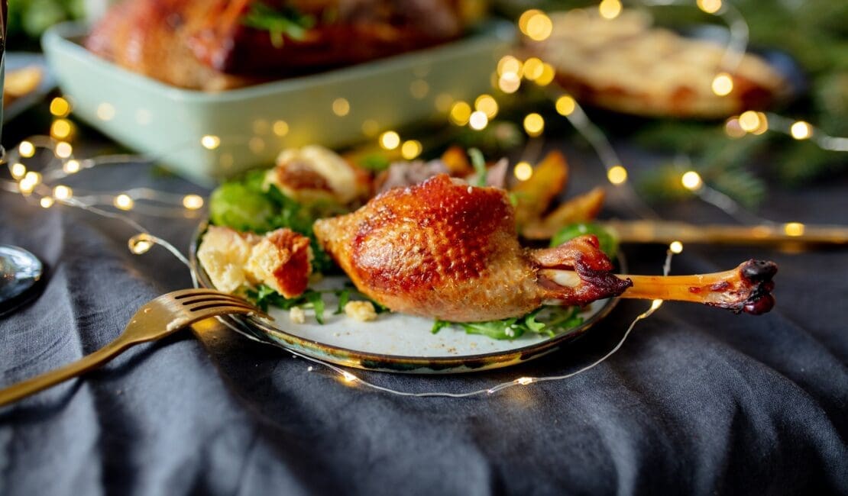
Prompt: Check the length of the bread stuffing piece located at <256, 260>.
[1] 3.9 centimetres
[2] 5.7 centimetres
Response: 2

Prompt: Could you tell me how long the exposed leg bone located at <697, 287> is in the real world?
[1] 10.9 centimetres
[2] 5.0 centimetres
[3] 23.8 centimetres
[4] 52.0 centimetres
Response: 1

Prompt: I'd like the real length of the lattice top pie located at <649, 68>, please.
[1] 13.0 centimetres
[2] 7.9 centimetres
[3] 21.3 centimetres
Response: 3

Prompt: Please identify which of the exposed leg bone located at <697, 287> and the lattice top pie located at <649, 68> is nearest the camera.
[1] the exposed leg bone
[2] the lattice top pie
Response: 1

